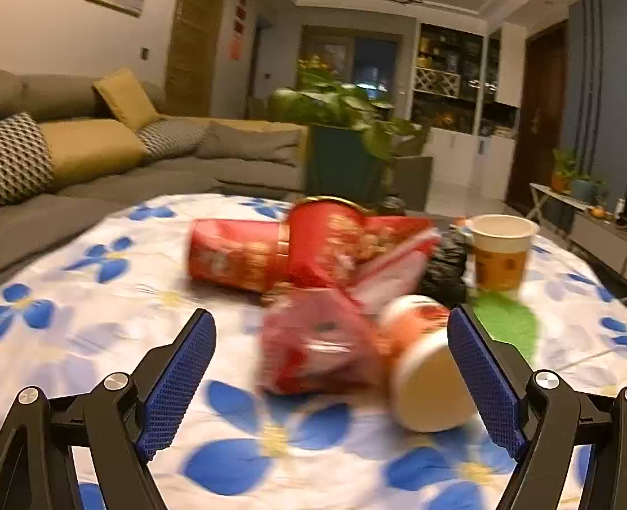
[request] Let me check the distance from the red tube seen at x=235, y=252 to the green sheet seen at x=508, y=324. I need it in metres. No need to be exact. Use a full sentence.
[reply] A straight line from the red tube seen at x=235, y=252 to the green sheet seen at x=508, y=324 would be 0.23 m long.
[request] depth of the flowered tablecloth seen at x=280, y=456
I need it in metres. No need to be exact. Use a full sentence.
[reply] The depth of the flowered tablecloth seen at x=280, y=456 is 0.16 m.
[request] Quick one: the tipped paper cup seen at x=427, y=372 or the potted plant seen at x=340, y=135, which is farther out from the camera? Use a full sentence.
[reply] Comparing the potted plant seen at x=340, y=135 with the tipped paper cup seen at x=427, y=372, the object at greater depth is the potted plant.
